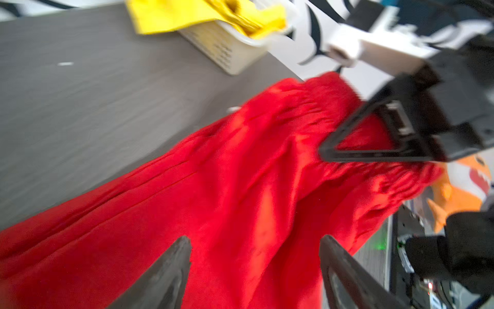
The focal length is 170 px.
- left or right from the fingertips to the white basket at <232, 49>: Left
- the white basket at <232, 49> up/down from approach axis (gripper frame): Up 9.7 cm
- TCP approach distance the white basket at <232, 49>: 30.3 cm
